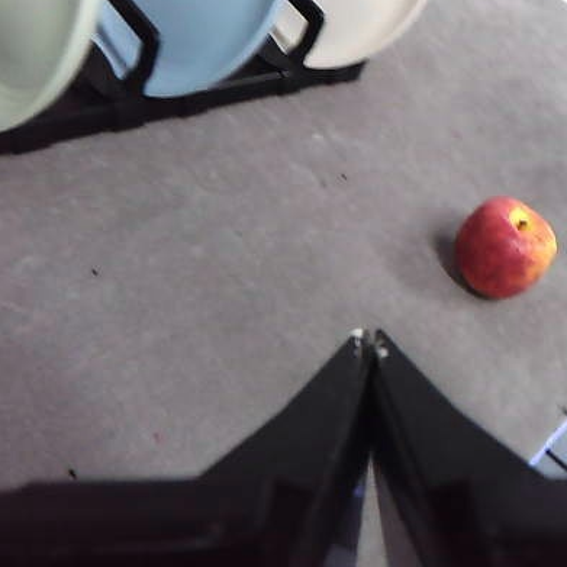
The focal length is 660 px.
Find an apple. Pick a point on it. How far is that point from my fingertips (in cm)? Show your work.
Where the fingertips would meet: at (368, 352), depth ≈ 13.3 cm
Apple: at (505, 244), depth ≈ 47.0 cm
Forward = object depth - fingertip depth = 47.0 - 13.3 = 33.7 cm
Right of the fingertips ≈ 9.7 cm
Down from the fingertips ≈ -0.9 cm
Straight-line distance = sqrt(forward^2 + right^2 + down^2) = sqrt(33.7^2 + 9.7^2 + (-0.9)^2) = 35.1 cm
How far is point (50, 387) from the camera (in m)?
0.35
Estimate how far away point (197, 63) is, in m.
0.48
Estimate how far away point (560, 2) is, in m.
0.97
